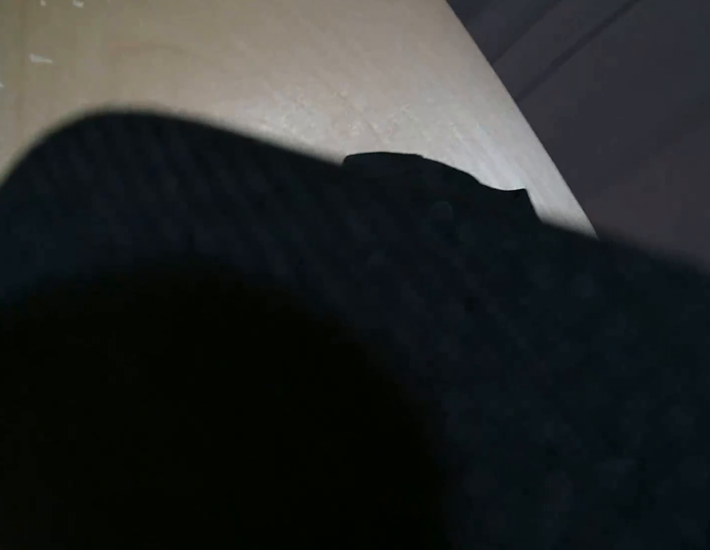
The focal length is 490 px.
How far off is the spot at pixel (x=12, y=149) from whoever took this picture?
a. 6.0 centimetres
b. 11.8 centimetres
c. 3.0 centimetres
b
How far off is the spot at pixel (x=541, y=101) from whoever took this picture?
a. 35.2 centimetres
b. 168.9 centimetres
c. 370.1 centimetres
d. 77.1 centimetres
d
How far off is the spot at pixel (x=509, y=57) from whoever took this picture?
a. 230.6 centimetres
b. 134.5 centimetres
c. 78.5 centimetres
c
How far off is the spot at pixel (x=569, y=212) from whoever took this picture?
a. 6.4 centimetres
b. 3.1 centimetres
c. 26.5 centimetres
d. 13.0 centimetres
c
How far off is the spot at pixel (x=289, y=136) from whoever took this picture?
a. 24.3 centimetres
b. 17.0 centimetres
b
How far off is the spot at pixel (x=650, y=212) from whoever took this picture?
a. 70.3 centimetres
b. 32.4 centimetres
a
